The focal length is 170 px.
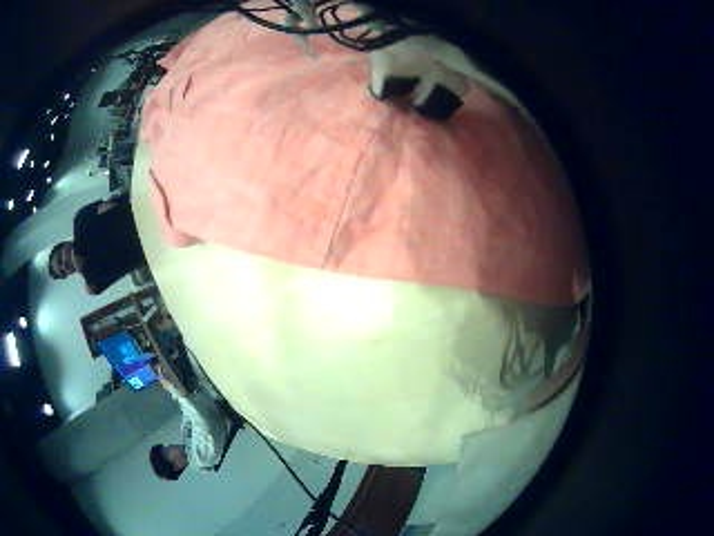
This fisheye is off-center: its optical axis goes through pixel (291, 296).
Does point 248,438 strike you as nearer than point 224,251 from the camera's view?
No

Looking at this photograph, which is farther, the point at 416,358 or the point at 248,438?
the point at 248,438

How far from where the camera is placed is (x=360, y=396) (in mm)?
107

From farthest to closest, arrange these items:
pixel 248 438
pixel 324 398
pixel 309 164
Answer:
pixel 248 438, pixel 324 398, pixel 309 164

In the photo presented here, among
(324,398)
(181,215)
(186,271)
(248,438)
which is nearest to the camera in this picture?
(181,215)

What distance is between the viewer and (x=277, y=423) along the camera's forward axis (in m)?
0.221

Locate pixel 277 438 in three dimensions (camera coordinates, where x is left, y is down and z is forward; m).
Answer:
(0.028, 0.285, 0.271)

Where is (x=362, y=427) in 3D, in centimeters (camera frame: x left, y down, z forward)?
(-6.4, 11.8, 11.9)

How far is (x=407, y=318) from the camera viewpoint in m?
0.071

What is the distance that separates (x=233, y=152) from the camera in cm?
7.5

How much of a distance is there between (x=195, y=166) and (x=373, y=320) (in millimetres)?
152

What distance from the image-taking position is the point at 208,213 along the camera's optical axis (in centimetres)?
9.3

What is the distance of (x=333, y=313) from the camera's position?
95 millimetres

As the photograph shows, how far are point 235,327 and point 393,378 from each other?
14.7 centimetres

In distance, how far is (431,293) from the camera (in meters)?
0.061

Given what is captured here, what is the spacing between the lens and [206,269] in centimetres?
16.0

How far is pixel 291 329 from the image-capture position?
12.0 centimetres

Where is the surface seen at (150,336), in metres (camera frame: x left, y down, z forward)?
(0.875, 0.242, 0.827)

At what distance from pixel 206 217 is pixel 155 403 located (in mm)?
2955

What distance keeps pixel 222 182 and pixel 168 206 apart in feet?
0.273

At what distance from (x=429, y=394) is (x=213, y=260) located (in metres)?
0.198

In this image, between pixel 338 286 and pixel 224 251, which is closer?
pixel 338 286

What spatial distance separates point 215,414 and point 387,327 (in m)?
1.137
